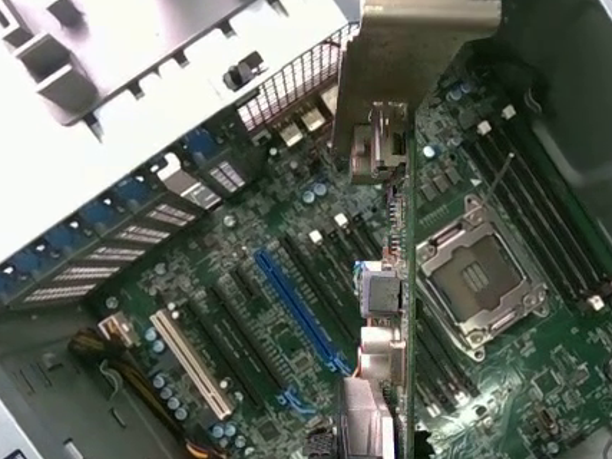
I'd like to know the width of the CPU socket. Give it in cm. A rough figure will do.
8cm
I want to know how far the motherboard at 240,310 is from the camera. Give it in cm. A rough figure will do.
39cm
